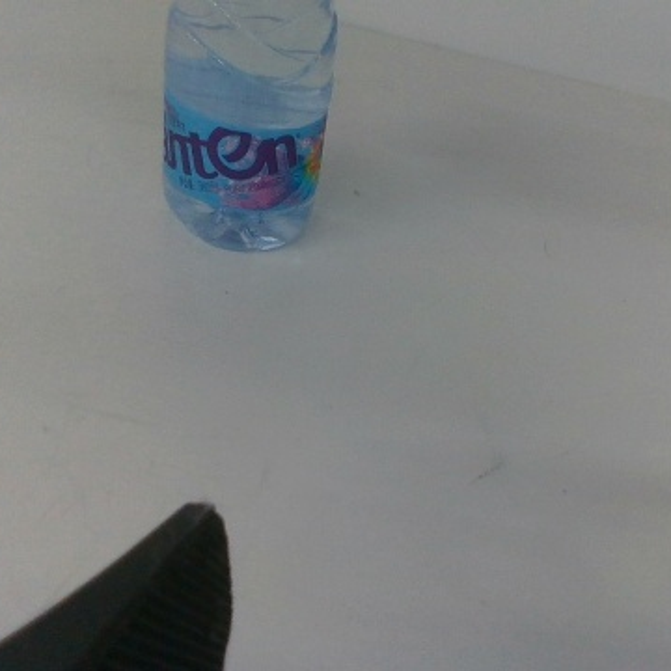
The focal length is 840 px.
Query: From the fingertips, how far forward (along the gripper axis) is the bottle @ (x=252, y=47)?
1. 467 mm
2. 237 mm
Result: 2. 237 mm
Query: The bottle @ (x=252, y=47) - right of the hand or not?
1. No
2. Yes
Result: 1. No
